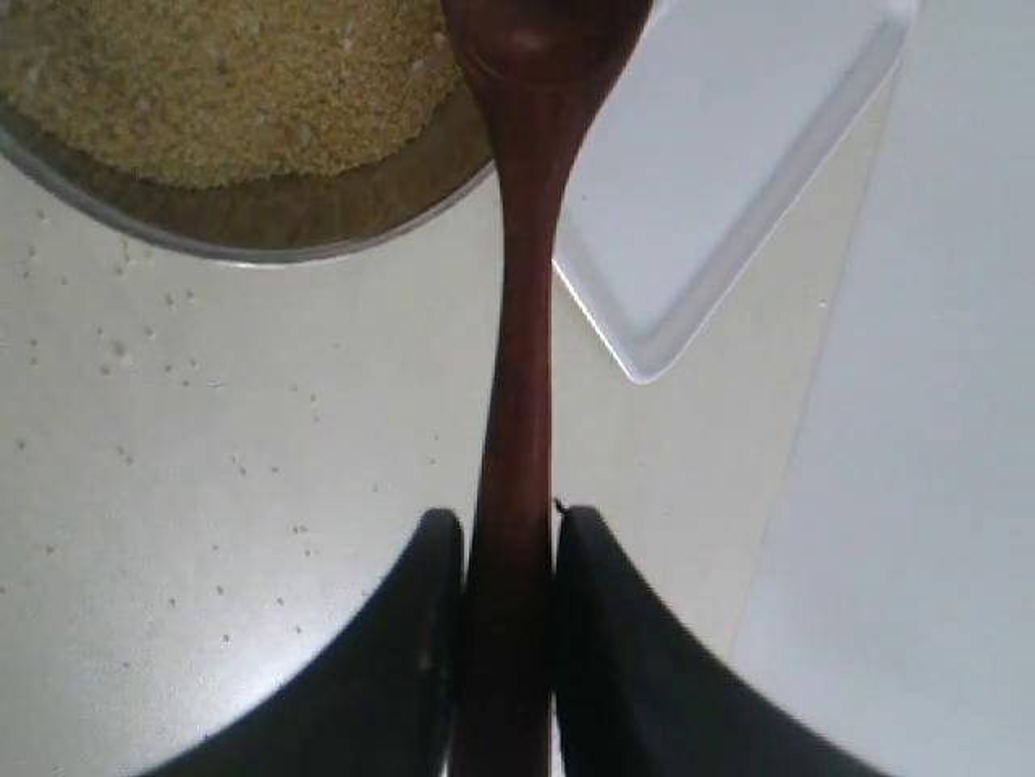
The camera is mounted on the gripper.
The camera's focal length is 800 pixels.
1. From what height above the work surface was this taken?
18.4 centimetres
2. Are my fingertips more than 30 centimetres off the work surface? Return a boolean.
false
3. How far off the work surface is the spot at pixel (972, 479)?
13.8 centimetres
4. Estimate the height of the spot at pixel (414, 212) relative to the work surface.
6.6 centimetres
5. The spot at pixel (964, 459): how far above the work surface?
12.7 centimetres
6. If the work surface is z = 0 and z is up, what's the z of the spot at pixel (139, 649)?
0.0 centimetres
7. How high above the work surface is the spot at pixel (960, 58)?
3.4 centimetres
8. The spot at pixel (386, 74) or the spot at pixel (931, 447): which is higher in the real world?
the spot at pixel (931, 447)
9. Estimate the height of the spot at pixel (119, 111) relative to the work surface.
4.6 centimetres
